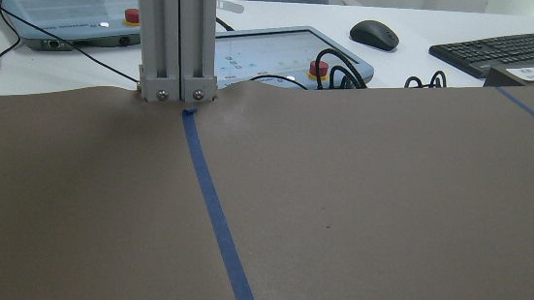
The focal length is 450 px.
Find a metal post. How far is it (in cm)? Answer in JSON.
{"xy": [178, 39], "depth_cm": 38.4}
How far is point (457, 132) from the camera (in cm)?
45.2
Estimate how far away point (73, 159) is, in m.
0.333
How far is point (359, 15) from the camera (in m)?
1.040
